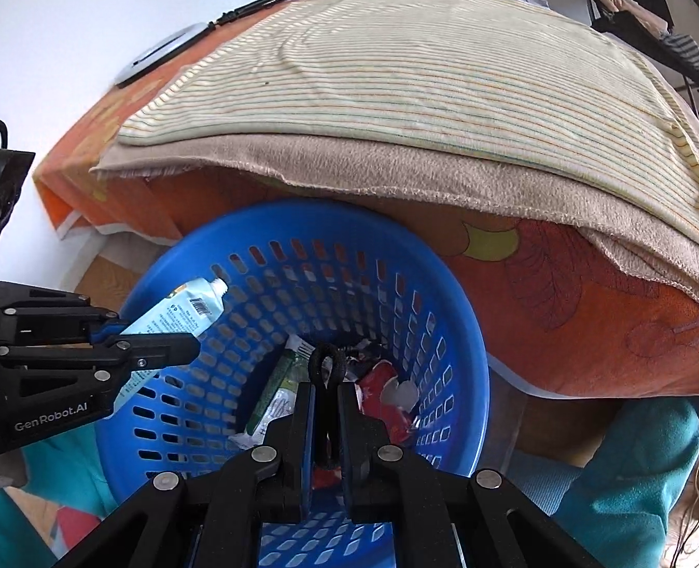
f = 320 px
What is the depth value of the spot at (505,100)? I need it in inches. 6.1 in.
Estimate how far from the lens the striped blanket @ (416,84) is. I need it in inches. 6.7 in.
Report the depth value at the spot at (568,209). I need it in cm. 11.3 cm.
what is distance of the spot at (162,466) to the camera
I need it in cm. 17.9 cm.
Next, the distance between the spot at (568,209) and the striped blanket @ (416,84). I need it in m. 0.121 m.
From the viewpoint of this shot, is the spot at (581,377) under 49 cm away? Yes.
